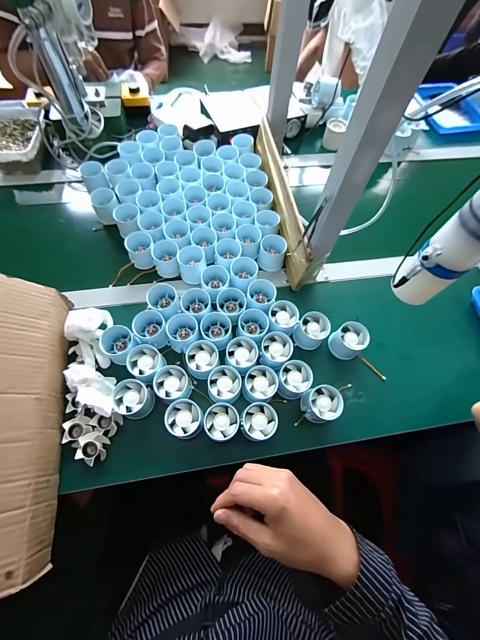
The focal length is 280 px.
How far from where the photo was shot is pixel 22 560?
0.333m

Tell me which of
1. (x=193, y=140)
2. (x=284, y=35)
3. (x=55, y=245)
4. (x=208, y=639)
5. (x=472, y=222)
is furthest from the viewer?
(x=55, y=245)

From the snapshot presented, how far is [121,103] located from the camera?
73.8 centimetres

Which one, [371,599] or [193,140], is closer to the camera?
[371,599]

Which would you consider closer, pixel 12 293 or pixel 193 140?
pixel 12 293

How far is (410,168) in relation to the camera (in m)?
0.995

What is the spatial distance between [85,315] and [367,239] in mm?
1155

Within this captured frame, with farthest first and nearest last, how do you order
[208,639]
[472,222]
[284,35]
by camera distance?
[284,35] → [208,639] → [472,222]

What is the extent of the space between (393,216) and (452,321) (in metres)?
0.674

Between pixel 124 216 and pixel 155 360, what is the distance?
33.0 centimetres

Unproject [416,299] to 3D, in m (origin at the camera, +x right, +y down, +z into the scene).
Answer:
(0.236, -0.028, 0.378)

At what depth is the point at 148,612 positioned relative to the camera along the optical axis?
44.9 cm

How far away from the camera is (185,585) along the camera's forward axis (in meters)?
0.467

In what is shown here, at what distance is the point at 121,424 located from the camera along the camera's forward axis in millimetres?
452

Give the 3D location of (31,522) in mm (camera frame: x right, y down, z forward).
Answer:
(-260, 253, 353)

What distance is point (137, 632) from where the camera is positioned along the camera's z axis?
0.434 metres

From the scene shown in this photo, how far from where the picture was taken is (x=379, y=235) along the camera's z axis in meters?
1.168

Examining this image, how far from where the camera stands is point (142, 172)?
648mm

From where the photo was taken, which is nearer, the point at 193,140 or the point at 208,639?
the point at 208,639

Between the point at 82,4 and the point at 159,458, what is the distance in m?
0.735

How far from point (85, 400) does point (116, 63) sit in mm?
1197

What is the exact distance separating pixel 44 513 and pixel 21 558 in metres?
0.049

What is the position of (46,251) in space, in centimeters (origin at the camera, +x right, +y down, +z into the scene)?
(-58.4, -20.9, 85.6)
